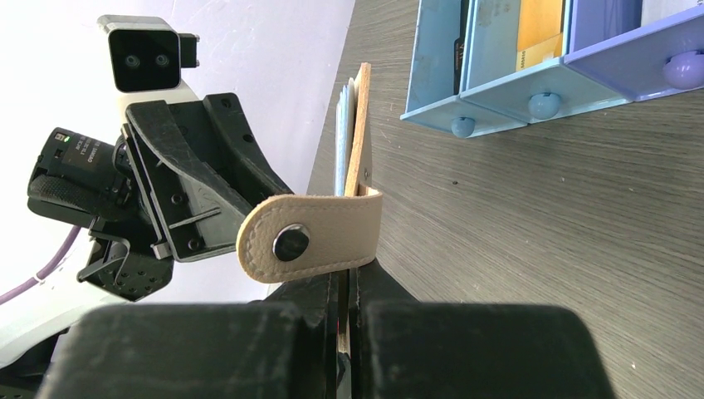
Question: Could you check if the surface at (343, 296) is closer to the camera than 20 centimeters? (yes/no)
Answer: Yes.

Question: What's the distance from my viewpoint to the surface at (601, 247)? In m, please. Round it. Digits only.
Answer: 0.23

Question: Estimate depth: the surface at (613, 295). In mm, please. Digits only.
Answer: 218

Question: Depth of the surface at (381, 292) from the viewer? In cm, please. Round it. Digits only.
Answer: 9

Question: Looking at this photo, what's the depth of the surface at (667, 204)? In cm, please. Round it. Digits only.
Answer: 20

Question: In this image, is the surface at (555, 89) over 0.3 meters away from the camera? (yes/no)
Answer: No.

